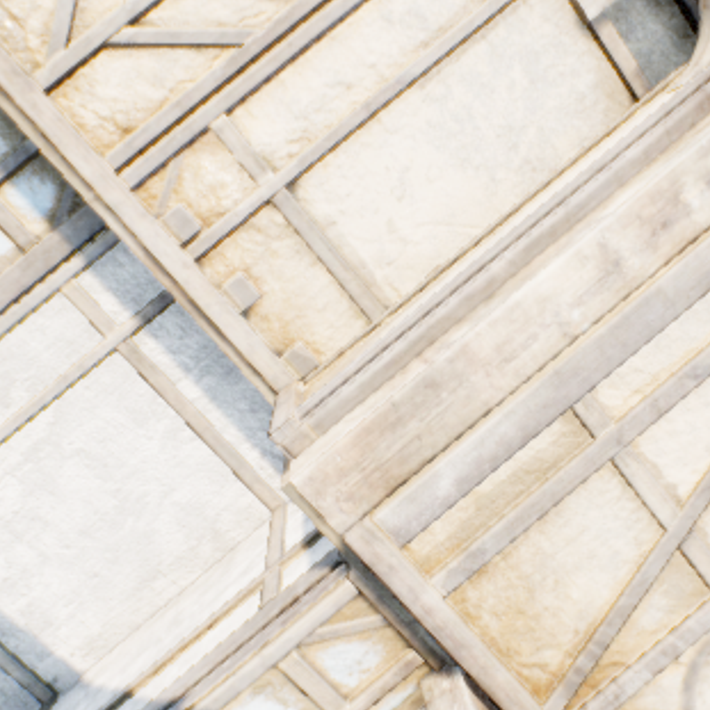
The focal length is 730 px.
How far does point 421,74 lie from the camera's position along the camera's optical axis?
3.64 meters

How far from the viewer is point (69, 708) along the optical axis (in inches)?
165

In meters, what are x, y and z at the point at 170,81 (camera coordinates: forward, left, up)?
(3.62, 0.84, 1.27)

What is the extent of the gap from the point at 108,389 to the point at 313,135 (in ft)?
6.19

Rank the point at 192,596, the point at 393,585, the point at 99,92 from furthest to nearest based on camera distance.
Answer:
the point at 192,596
the point at 99,92
the point at 393,585

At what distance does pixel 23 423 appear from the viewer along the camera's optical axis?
4334 mm

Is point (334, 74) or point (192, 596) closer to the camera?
point (334, 74)

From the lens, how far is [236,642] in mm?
3111

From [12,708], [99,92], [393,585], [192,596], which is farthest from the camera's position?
[12,708]

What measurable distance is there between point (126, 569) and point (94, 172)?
2336 mm

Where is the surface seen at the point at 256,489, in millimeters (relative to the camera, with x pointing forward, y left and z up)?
(4474, 570, -823)

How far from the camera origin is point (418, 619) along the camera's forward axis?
2.76 meters

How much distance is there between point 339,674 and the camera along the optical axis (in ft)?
9.96

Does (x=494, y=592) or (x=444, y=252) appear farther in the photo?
(x=444, y=252)

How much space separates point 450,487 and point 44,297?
2684 mm

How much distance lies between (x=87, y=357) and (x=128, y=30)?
174 cm

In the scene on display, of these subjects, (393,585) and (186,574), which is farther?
(186,574)

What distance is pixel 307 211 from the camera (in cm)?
373

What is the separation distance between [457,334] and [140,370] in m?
2.26

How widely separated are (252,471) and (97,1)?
2533 millimetres

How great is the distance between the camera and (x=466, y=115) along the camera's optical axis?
3.71 m

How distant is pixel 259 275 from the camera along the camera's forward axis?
12.3ft

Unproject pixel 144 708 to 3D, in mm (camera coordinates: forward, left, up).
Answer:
(3231, 897, -1547)
